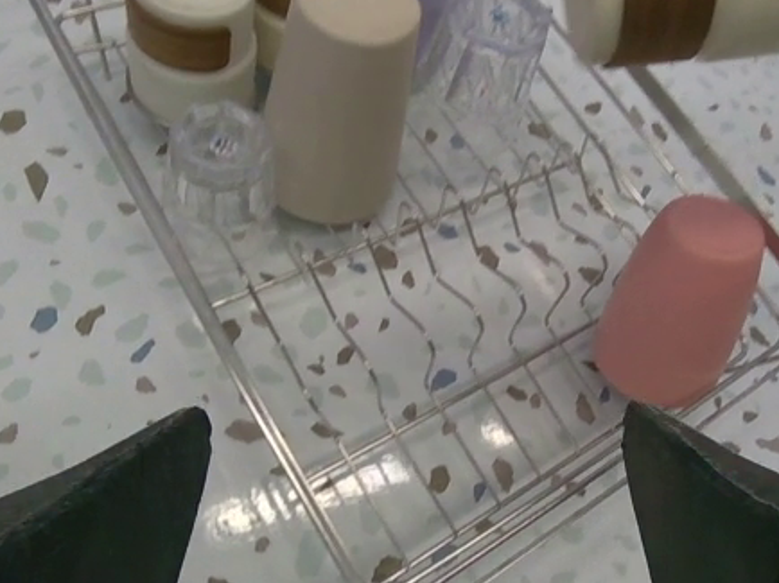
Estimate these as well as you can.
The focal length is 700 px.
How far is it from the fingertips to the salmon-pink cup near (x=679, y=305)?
0.240 m
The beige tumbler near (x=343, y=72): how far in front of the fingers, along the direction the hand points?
0.220 m
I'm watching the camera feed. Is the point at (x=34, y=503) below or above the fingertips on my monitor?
below
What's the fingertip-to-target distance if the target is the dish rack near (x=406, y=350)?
0.282 m
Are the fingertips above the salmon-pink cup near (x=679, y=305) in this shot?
no
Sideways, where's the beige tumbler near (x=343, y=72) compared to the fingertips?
0.043 m to the left
